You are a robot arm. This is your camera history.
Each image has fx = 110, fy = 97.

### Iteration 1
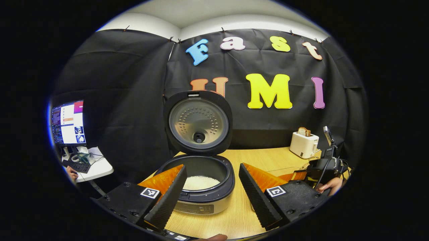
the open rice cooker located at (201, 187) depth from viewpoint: 10.5 inches
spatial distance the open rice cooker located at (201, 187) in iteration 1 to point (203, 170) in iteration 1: 3.1 inches

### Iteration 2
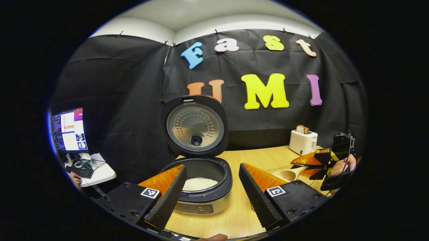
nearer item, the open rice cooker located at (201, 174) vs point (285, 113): The open rice cooker located at (201, 174)
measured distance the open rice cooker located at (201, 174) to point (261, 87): 26.5 inches
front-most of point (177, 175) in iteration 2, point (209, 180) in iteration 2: Point (177, 175) in iteration 2
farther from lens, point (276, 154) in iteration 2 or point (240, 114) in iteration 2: Point (240, 114) in iteration 2
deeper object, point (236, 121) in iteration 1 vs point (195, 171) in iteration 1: Point (236, 121) in iteration 1
